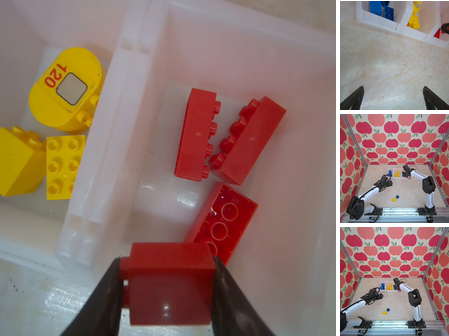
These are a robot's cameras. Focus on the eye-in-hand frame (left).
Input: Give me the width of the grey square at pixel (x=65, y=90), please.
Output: about 1.9 cm
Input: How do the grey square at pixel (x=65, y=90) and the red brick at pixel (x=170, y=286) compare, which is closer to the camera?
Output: the red brick
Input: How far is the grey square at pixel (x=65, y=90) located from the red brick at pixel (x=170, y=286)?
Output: about 14.0 cm
